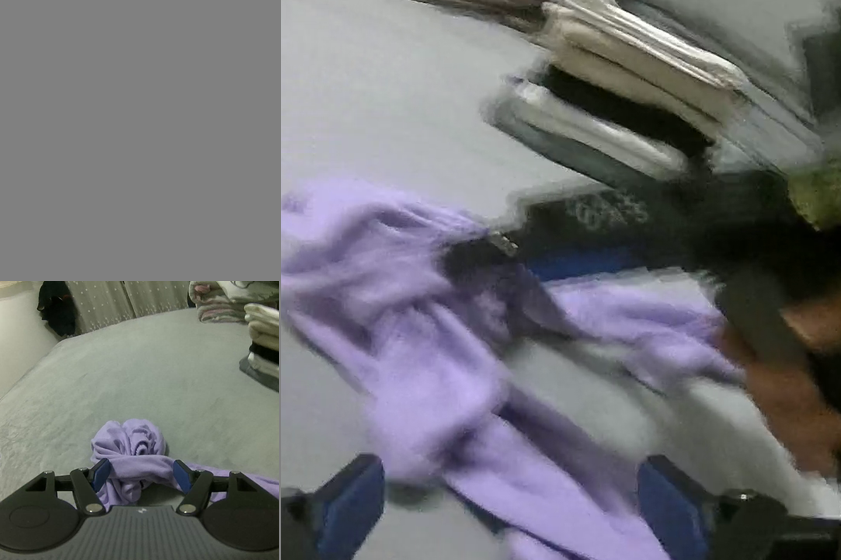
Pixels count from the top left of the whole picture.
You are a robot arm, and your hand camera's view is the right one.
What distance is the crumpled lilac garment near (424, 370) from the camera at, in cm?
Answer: 24.4
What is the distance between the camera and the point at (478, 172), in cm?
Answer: 46.3
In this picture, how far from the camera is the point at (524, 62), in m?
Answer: 0.830
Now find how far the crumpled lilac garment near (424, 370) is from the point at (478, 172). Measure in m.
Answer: 0.253
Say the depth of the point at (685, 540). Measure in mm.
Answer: 104
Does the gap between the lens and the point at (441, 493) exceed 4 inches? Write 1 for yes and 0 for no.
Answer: 1
